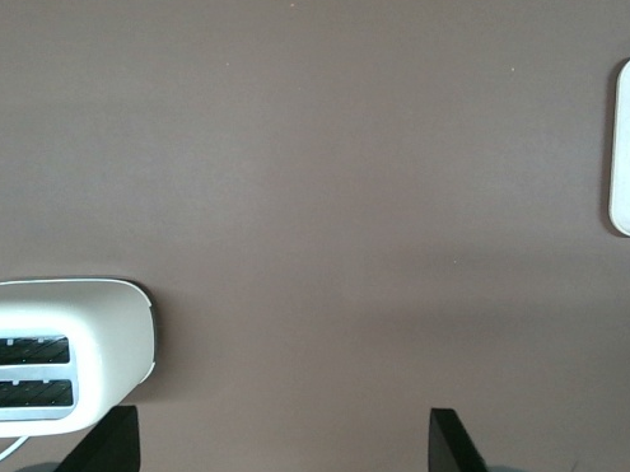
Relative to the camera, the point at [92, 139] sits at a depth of 597 mm.
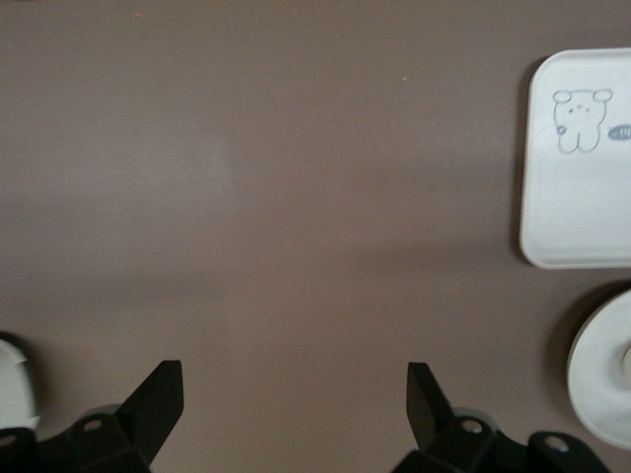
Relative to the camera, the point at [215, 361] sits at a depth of 438 mm.
